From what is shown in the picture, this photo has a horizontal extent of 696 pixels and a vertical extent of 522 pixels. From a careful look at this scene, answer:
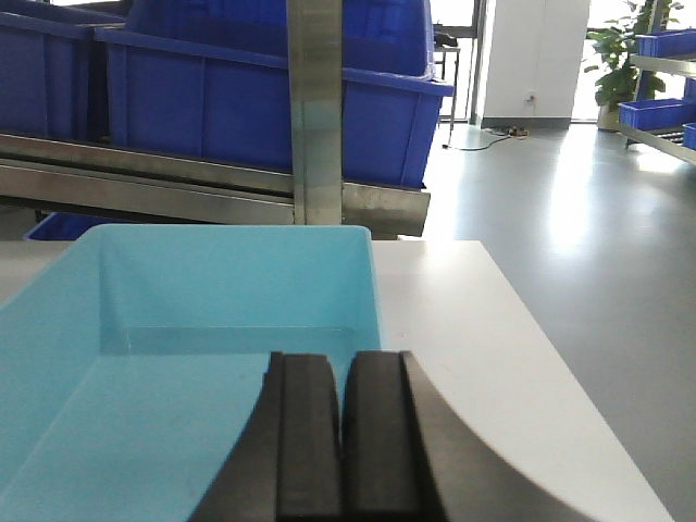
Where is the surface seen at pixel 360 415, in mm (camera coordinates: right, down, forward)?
(2, 30, 92)

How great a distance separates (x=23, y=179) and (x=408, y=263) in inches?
20.93

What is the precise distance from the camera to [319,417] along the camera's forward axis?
0.091m

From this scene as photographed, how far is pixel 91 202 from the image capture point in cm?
74.9

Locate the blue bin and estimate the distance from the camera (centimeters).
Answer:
(197,327), 52.0 centimeters

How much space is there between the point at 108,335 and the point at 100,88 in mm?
477

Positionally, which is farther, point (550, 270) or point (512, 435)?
point (550, 270)

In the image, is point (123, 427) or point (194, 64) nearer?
point (123, 427)

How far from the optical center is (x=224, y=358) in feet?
1.576

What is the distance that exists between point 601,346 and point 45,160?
1.650 metres

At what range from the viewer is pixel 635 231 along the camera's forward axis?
259.2 cm

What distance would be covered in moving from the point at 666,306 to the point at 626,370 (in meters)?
0.480

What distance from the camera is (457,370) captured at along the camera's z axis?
0.471m

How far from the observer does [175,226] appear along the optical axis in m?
0.484

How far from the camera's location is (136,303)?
50.4cm

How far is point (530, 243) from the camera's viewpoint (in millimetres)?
2504

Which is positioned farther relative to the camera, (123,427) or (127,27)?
(127,27)

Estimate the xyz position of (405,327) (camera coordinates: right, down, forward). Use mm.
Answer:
(57, 84, 528)
